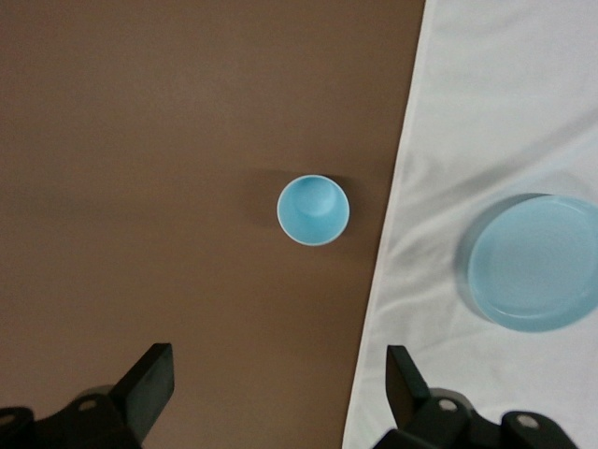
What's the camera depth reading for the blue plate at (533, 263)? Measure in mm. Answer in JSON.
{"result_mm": 465}
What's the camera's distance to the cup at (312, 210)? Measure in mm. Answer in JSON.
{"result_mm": 463}
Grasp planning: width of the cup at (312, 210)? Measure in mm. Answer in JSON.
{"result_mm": 86}
